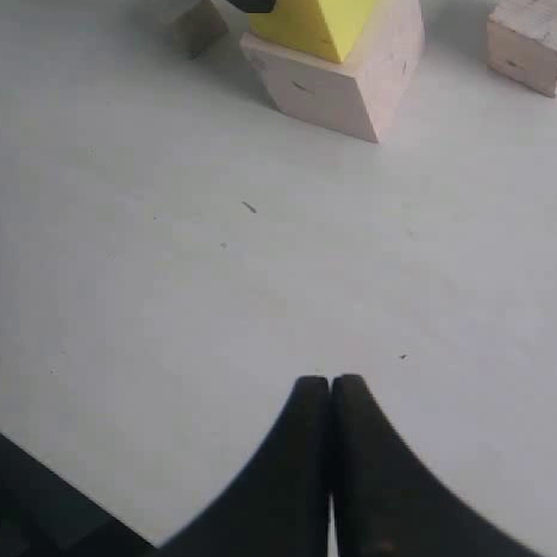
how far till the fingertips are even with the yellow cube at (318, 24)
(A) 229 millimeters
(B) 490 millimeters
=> A
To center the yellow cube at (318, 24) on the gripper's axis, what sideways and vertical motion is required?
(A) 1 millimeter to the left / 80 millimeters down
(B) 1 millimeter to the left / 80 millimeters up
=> B
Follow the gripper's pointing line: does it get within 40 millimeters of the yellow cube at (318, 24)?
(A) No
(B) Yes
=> A
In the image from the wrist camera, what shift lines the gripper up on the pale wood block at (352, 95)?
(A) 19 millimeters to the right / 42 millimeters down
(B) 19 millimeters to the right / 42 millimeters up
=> B
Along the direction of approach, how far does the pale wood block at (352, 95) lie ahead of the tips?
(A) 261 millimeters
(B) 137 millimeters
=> A
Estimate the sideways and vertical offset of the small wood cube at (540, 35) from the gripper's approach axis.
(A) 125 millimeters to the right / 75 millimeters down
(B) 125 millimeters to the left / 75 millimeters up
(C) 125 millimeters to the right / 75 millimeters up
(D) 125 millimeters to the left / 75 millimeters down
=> C
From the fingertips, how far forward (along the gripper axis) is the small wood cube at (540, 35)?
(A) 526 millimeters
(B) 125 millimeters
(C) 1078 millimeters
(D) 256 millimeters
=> D
